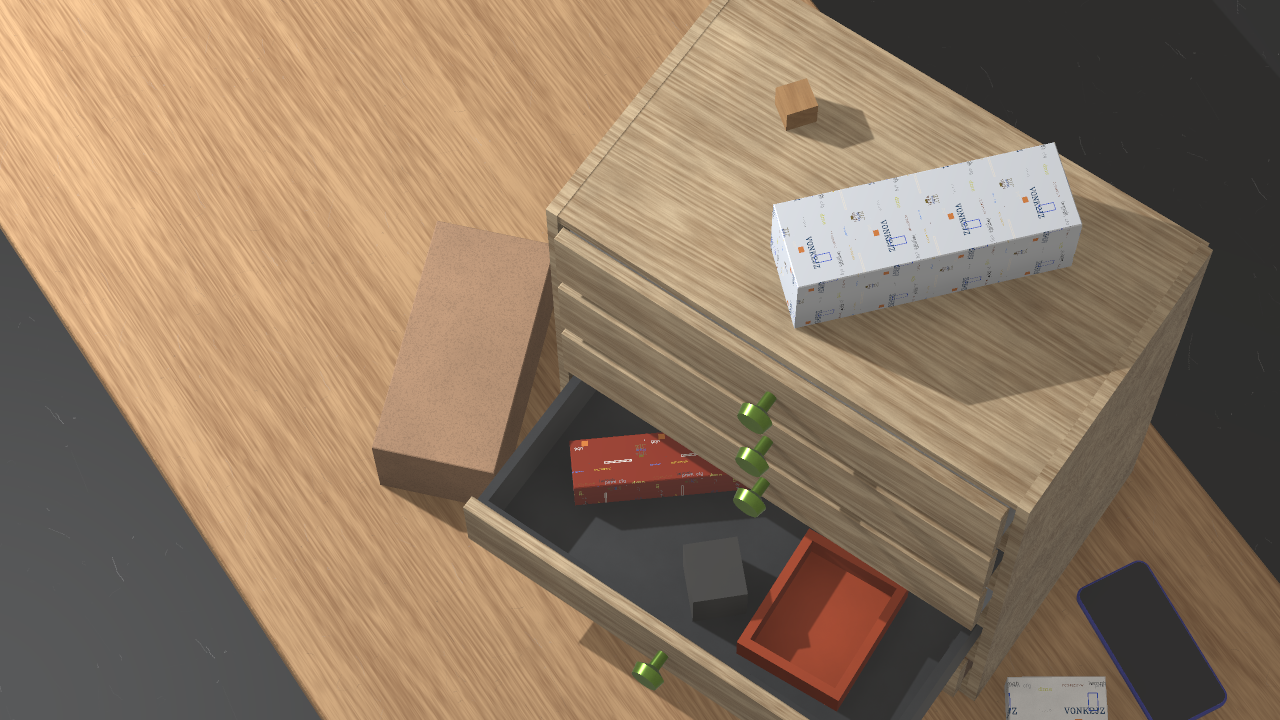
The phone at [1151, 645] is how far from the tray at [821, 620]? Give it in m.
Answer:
about 0.30 m
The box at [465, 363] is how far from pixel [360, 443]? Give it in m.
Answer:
about 0.14 m
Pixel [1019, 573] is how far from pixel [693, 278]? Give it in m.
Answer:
about 0.35 m
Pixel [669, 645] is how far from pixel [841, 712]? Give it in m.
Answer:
about 0.16 m
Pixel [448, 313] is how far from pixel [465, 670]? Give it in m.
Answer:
about 0.31 m
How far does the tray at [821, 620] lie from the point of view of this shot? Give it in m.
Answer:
about 2.55 m
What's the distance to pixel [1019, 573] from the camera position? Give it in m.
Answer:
about 2.39 m
